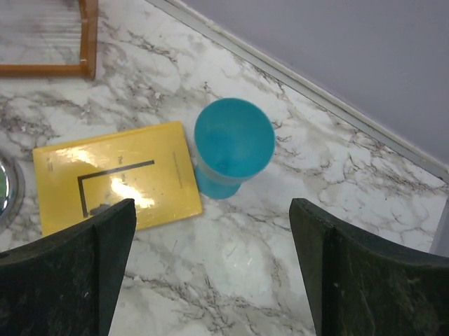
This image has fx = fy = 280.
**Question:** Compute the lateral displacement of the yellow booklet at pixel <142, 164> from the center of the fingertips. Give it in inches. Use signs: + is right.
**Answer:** -4.4

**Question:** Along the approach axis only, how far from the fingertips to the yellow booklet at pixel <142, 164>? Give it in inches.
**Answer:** 7.2

